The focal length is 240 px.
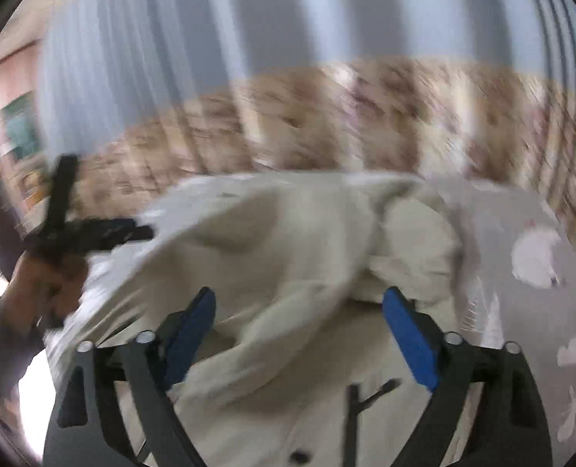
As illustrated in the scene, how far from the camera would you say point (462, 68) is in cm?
28.3

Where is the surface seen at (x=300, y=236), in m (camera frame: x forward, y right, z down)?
(0.289, 0.015, 0.003)

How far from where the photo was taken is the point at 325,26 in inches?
14.60

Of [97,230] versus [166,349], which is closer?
[166,349]

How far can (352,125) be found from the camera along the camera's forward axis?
502 millimetres

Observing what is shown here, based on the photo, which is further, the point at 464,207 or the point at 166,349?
the point at 464,207

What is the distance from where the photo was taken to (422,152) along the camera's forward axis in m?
0.515

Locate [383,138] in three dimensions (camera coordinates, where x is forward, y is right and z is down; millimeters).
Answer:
(502, 226, -226)

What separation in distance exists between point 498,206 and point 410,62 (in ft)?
1.204

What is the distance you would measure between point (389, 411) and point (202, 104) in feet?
2.522

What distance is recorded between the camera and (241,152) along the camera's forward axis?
72.5cm

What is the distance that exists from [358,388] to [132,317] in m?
0.327

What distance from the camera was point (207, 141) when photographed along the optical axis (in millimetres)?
654

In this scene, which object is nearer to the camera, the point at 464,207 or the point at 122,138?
the point at 464,207

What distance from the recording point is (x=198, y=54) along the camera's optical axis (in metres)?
0.495

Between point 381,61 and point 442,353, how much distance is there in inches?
21.61

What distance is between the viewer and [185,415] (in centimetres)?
16.4
